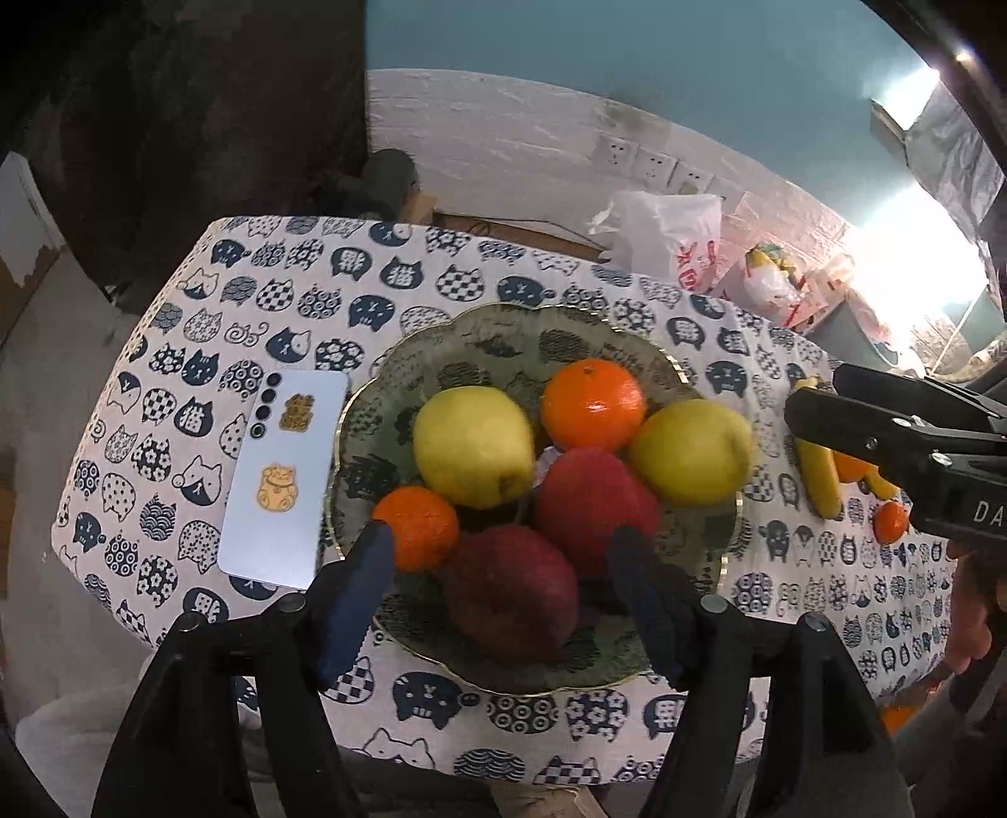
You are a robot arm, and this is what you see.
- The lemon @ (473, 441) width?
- about 6.8cm
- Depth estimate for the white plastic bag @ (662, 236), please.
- about 61.5cm
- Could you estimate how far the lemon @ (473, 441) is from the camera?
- about 20.3cm
